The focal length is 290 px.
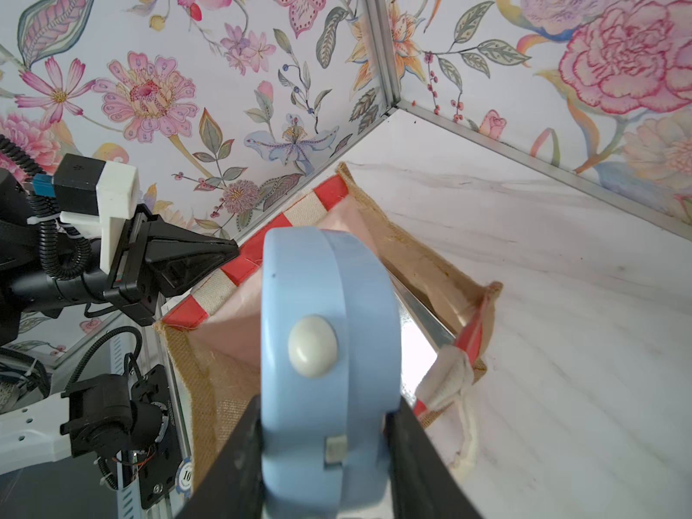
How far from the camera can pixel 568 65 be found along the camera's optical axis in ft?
1.310

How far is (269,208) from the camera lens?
2.413ft

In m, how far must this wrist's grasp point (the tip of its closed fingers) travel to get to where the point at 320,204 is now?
0.224

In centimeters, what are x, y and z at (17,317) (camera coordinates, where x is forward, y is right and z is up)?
(24.5, -29.8, -4.9)

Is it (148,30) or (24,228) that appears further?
(148,30)

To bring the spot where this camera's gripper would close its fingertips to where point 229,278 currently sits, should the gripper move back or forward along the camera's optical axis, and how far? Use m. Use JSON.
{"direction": "forward", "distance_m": 0.198}

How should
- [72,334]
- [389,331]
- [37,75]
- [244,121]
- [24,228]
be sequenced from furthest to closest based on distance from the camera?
[72,334] > [244,121] > [37,75] > [24,228] > [389,331]

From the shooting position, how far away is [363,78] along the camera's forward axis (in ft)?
2.202

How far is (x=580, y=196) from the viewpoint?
1.471ft

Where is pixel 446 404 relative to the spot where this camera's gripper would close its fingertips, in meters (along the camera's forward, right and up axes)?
(0.080, 0.064, -0.031)

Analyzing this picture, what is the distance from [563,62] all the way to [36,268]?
2.076 feet

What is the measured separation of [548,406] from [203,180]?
68.1cm

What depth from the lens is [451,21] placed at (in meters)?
0.489

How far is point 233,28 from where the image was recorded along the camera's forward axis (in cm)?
48.9

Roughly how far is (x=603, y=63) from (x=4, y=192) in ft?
2.063

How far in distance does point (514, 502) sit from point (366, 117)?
0.718m

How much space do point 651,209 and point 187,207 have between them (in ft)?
2.627

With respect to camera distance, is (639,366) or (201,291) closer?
(201,291)

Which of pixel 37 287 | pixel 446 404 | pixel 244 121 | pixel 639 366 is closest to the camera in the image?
pixel 446 404

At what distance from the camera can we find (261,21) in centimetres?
50.4

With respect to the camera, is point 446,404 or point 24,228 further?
point 24,228

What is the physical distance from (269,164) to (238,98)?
14.8cm

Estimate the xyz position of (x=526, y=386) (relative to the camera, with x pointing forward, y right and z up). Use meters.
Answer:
(0.364, 0.211, -0.139)

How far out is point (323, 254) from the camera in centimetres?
8.9

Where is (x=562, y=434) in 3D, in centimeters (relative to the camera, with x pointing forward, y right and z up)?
(33.6, 23.0, -17.5)

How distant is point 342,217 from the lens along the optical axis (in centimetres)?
31.1

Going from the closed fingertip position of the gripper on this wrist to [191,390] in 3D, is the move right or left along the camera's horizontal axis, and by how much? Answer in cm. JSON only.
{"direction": "left", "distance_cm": 13.1}
